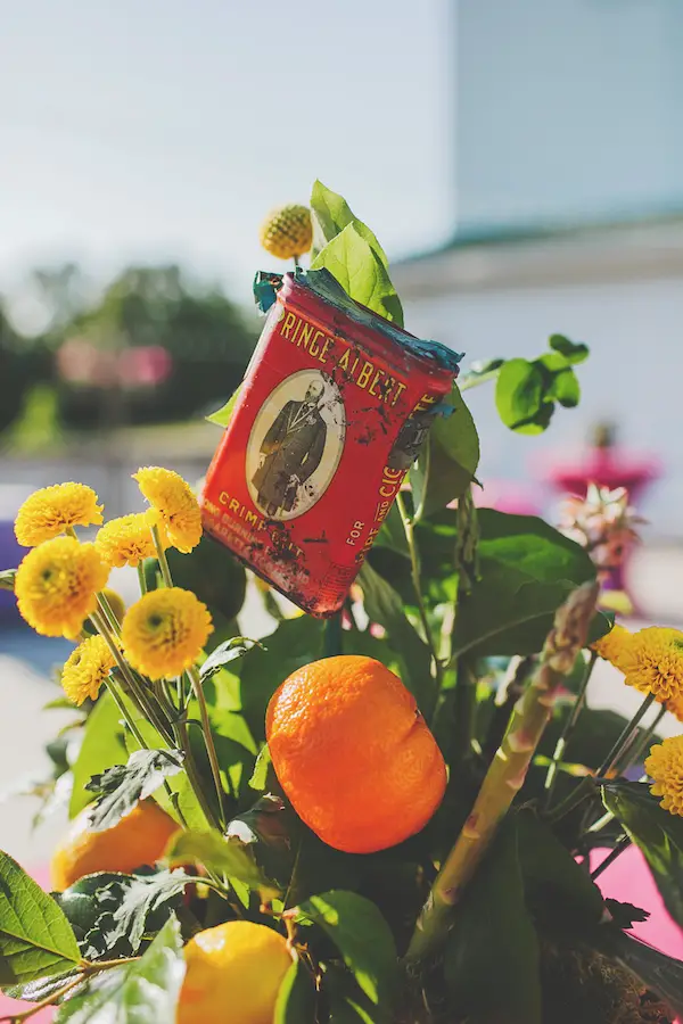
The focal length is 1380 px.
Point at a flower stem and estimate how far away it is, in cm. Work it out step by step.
Pixel: (503, 775)
Edge pixels: (411, 969), (592, 587)
Span in the image = √((592 - 411)² + (969 - 587)²) = 423 px
True span ≈ 12.6 cm
Distance from the camera = focal length × true span / span in the image = 1380 × 12.6 / 423 = 41.1 cm
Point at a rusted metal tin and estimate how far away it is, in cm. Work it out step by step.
Pixel: (321, 438)
Edge pixels: (280, 588), (359, 305)
Span in the image = √((359 - 280)² + (588 - 305)²) = 294 px
True span ≈ 10.0 cm
Distance from the camera = focal length × true span / span in the image = 1380 × 10.0 / 294 = 46.9 cm
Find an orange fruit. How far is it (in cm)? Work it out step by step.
Pixel: (354, 754)
Edge pixels: (306, 666), (402, 839)
Span in the image = √((402 - 306)² + (839 - 666)²) = 198 px
True span ≈ 6.4 cm
Distance from the camera = focal length × true span / span in the image = 1380 × 6.4 / 198 = 44.6 cm
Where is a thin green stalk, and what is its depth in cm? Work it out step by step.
Pixel: (417, 585)
Edge pixels: (398, 492), (439, 687)
Span in the image = √((439 - 398)² + (687 - 492)²) = 199 px
True span ≈ 7.5 cm
Distance from the camera = focal length × true span / span in the image = 1380 × 7.5 / 199 = 52.0 cm
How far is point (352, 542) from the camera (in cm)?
47.2
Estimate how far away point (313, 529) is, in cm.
47.3
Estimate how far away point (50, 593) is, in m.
0.398
